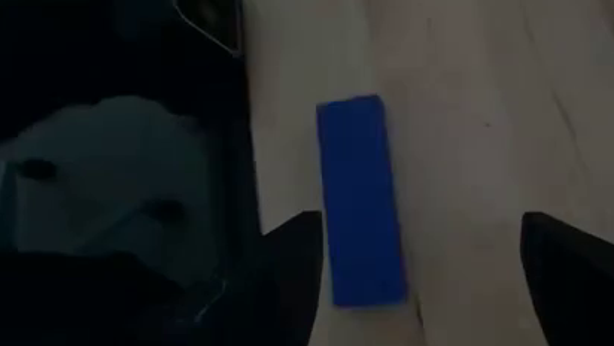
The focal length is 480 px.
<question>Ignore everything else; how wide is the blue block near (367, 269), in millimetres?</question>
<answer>The real-world width of the blue block near (367, 269) is close to 24 millimetres.</answer>
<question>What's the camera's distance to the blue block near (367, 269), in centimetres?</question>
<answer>The blue block near (367, 269) is at a depth of 16.6 centimetres.</answer>
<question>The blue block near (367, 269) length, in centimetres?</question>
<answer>In real life, the blue block near (367, 269) is about 7.3 centimetres long.</answer>
